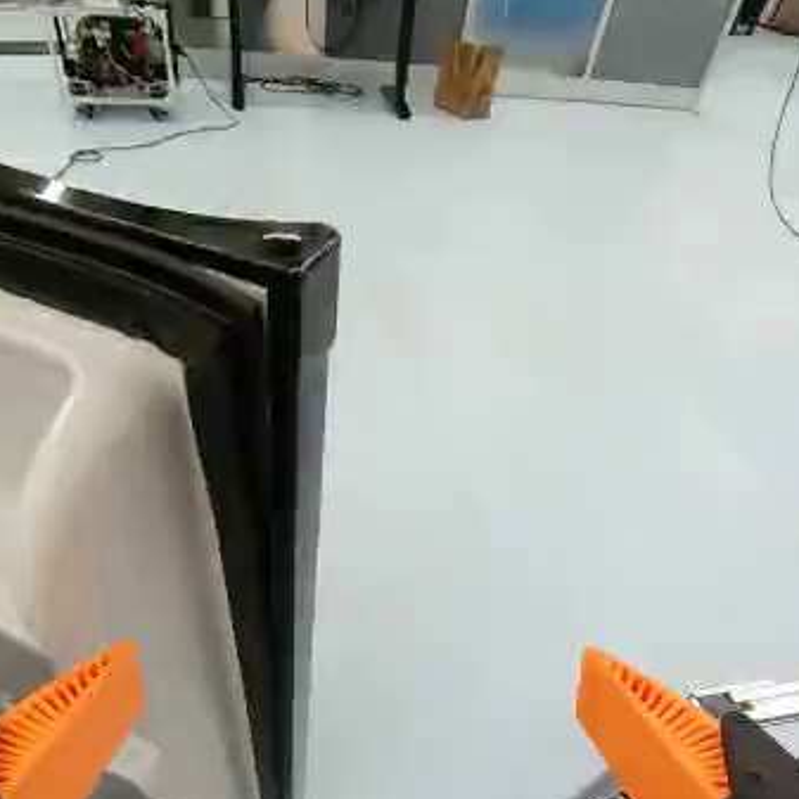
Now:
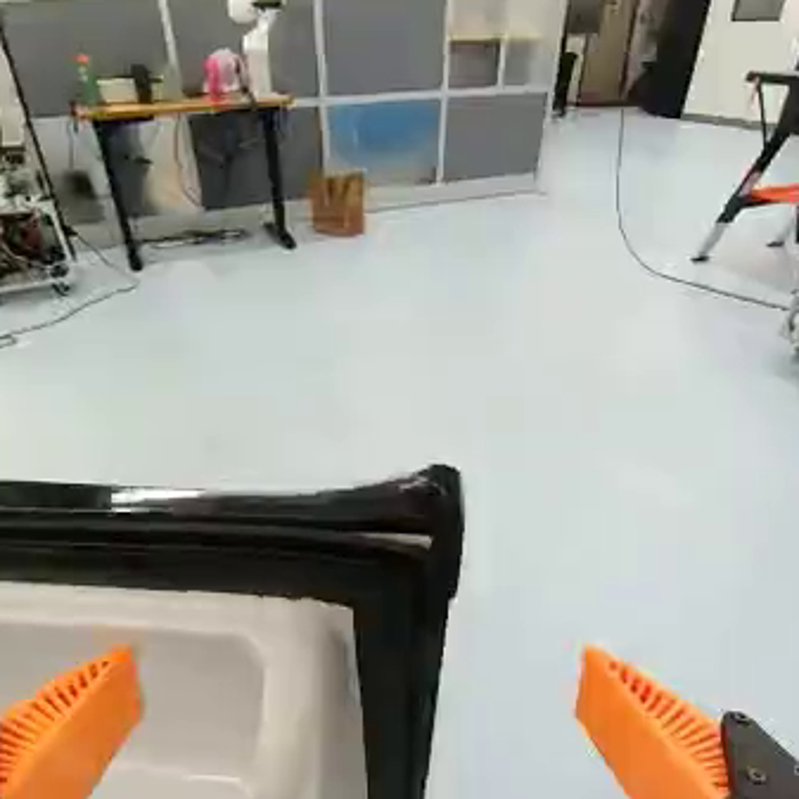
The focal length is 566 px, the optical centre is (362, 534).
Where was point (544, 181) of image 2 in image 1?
[703, 102]
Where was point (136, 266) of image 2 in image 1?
[239, 104]
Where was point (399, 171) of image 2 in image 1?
[544, 56]
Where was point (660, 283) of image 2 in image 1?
[795, 244]
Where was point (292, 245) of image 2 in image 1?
[407, 115]
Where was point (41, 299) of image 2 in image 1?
[135, 120]
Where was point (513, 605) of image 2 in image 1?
[520, 526]
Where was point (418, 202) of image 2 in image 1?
[557, 96]
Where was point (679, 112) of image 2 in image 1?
out of view
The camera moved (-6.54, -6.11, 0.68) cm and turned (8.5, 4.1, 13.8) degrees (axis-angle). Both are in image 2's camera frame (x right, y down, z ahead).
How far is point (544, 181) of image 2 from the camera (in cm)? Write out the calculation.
In image 1: (703, 102)
Lens distortion: too large to triangulate
Depth by eye: about 435.4 cm
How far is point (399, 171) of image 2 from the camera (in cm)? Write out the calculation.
In image 1: (544, 56)
Lens distortion: too large to triangulate
Depth by eye: about 370.0 cm
